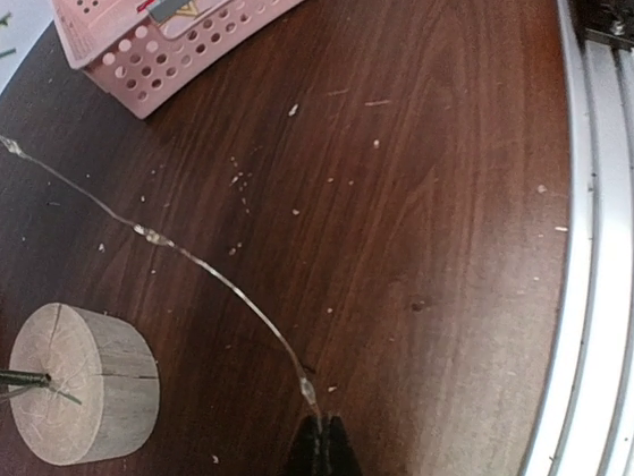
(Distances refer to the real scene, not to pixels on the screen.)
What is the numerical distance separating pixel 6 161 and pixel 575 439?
1.856 ft

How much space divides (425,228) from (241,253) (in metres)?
0.11

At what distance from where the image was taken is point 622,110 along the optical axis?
7.54 inches

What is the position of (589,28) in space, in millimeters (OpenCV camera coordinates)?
(206, -158, 208)

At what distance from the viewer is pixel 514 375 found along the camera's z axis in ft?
0.54

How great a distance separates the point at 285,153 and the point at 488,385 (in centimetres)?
17.9

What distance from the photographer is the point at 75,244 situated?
0.26 m

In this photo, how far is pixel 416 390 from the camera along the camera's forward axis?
173mm

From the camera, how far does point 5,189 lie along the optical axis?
0.32 meters

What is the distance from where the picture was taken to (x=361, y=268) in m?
0.20

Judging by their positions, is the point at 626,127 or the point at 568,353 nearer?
the point at 568,353

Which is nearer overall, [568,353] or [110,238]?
[568,353]

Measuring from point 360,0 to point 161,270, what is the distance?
0.26 meters

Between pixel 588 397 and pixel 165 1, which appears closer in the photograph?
pixel 588 397

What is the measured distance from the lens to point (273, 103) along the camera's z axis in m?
0.26

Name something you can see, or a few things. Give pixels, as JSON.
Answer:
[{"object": "thin wire", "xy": [189, 258]}]

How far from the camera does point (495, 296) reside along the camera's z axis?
17.9 cm

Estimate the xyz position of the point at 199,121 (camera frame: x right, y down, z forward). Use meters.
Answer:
(-0.088, -0.087, 0.268)
